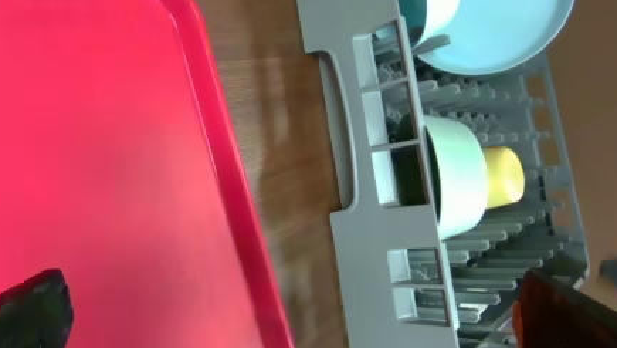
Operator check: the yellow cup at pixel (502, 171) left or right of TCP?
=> The answer is right.
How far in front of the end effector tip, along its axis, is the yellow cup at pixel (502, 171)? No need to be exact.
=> Something like 33 cm.
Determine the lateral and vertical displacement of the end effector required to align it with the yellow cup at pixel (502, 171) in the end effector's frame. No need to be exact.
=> The gripper should go 21 cm to the right and 17 cm down.
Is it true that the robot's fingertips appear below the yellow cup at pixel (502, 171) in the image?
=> Yes.
